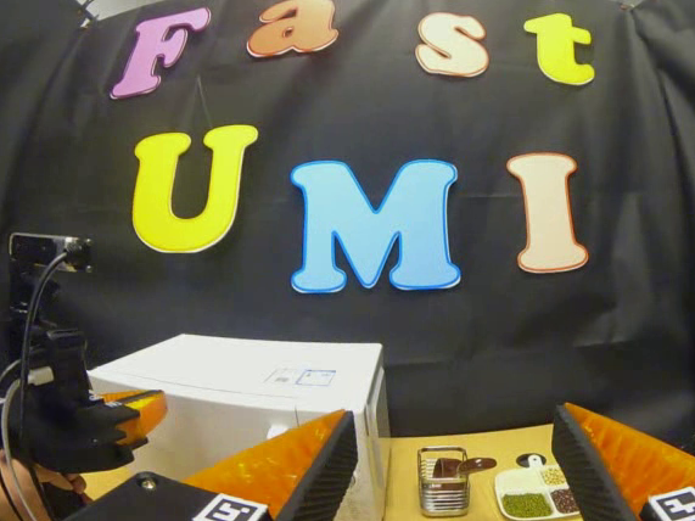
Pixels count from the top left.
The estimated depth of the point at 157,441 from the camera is 44.2 centimeters.
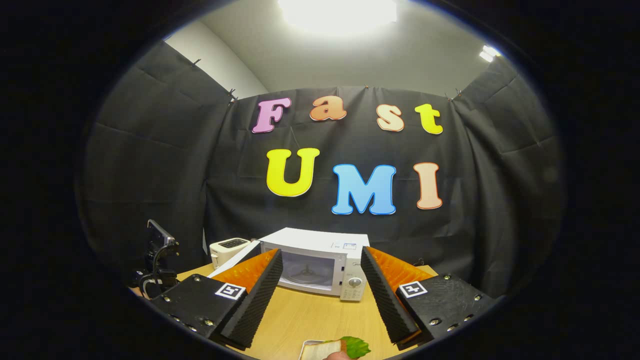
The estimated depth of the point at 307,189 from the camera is 85.6 centimeters.
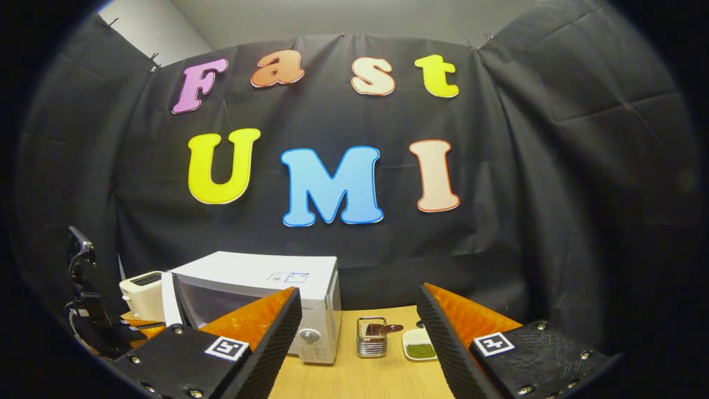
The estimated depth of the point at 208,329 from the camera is 7.9 centimeters.
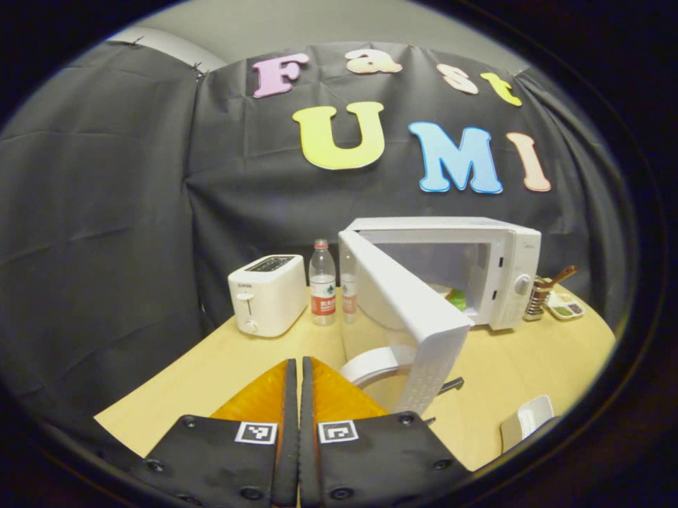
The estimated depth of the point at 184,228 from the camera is 73.3 centimeters.
